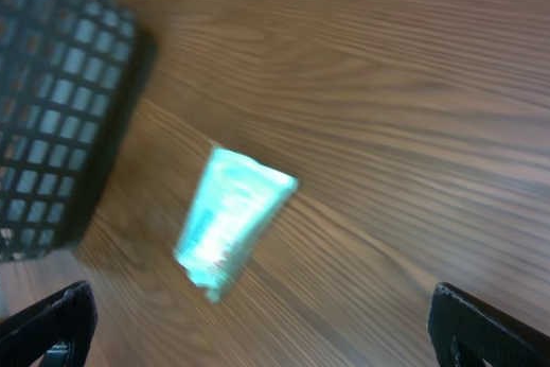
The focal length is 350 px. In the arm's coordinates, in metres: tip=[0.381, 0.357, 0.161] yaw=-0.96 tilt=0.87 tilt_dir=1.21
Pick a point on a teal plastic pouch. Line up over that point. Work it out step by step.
Teal plastic pouch: pixel (246, 190)
Where the gripper would land: (401, 278)
Offset right in the image: about -0.114 m
Offset up in the image: about 0.070 m
Image right, in the arm's axes = (cos(yaw), sin(yaw)) = (cos(-0.96), sin(-0.96)) = (0.574, -0.819)
Image up, in the arm's axes = (-sin(yaw), cos(yaw)) = (0.819, 0.574)
Move = offset right * image right + offset up * image up = -0.114 * (0.574, -0.819) + 0.070 * (0.819, 0.574) = (-0.008, 0.134) m
New position = tip + move = (0.381, 0.357) + (-0.008, 0.134) = (0.373, 0.491) m
Distance to move = sqrt((-0.008)^2 + 0.134^2) = 0.134 m
Lined up to begin with (within 0.02 m)? 0.134 >= 0.02, so no
